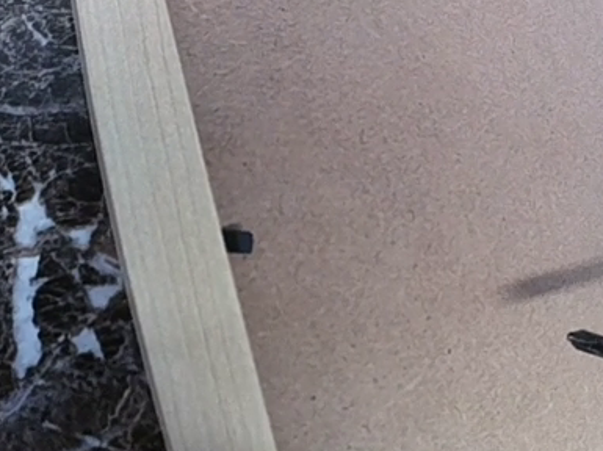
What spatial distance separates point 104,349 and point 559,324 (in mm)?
115

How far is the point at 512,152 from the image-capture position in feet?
0.46

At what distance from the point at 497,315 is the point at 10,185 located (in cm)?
11.9

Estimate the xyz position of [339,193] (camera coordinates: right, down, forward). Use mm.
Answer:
(8, -7, 121)

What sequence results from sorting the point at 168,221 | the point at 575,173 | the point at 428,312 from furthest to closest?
the point at 575,173 > the point at 428,312 > the point at 168,221

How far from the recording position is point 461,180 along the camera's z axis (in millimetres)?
133

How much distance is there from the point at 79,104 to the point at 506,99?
0.375 ft

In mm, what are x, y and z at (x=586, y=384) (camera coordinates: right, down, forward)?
(81, 43, 132)

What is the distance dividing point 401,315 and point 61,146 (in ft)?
0.28

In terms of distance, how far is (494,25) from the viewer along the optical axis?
151mm

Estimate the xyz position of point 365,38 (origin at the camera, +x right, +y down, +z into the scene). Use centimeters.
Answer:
(1.7, -4.9, 13.4)

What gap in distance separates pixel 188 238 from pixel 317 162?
0.121 feet

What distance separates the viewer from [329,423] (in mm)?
108

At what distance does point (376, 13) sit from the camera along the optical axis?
138 millimetres

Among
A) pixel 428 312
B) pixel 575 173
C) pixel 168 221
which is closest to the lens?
pixel 168 221

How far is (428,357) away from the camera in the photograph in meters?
0.12

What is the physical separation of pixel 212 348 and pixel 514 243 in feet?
0.27

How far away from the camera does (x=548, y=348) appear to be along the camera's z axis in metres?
0.13

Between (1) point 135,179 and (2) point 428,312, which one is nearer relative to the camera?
(1) point 135,179

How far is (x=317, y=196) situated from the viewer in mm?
120

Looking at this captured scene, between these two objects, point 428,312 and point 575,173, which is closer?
point 428,312

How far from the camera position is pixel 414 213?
126mm

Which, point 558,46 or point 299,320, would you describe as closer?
point 299,320
